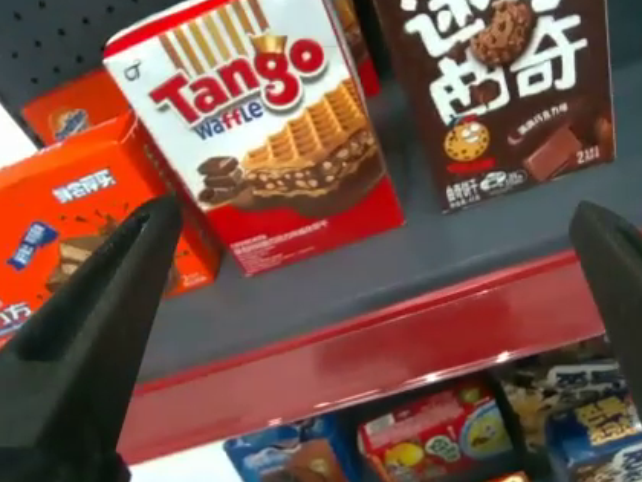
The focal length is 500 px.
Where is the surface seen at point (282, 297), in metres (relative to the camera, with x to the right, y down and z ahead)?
(-0.020, 0.030, 0.269)

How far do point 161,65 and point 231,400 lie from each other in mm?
162

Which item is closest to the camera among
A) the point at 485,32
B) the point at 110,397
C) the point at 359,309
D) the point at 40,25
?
the point at 110,397

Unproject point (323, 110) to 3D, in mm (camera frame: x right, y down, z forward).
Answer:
(2, -60, 232)

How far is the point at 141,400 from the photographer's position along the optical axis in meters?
0.265

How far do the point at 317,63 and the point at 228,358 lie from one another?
0.148 meters

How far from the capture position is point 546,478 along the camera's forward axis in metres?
0.520

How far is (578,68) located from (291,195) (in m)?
0.145

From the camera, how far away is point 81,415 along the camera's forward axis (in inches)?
3.06

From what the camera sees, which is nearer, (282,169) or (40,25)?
(282,169)

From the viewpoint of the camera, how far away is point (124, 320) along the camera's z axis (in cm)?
9.4

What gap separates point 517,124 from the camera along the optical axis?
0.761 feet

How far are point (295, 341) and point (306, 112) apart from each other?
109 mm

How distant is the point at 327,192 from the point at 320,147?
1.01 inches

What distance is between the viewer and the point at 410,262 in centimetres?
25.0

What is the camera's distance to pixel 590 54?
21.2 centimetres

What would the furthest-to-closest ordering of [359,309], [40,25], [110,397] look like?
[40,25] > [359,309] > [110,397]

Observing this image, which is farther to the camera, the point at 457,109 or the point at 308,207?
the point at 308,207

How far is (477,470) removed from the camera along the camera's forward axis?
585 mm

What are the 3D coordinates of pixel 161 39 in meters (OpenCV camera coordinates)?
(-0.067, -0.085, 0.213)

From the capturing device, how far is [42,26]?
17.37 inches

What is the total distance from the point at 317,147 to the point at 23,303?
212 mm
